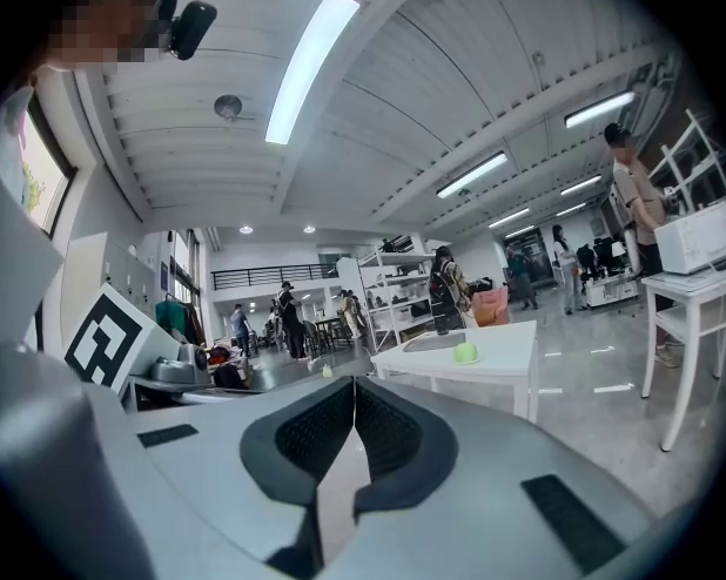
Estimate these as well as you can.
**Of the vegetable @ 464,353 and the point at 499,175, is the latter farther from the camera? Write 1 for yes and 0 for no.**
1

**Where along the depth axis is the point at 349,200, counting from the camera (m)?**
2.89

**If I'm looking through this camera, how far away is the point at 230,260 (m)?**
5.70

